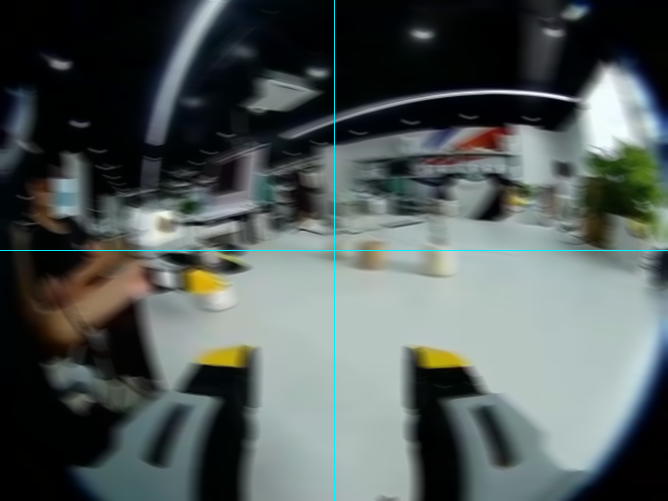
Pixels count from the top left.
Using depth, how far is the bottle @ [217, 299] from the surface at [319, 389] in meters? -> Roughly 0.199 meters
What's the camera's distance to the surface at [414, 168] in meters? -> Roughly 4.791 meters
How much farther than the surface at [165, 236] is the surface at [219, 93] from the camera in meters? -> Roughly 0.366 meters
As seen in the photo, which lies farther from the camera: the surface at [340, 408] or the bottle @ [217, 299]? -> The bottle @ [217, 299]
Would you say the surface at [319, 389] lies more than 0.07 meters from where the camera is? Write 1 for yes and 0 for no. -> 1
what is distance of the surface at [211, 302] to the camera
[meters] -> Roughly 0.267 meters
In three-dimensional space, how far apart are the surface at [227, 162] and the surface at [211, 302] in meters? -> Roughly 0.781 meters
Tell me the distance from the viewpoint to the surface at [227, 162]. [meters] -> Roughly 0.832 meters
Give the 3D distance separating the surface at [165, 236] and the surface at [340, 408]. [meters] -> Roughly 0.311 meters
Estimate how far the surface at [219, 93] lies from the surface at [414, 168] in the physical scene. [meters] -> Roughly 5.020 meters
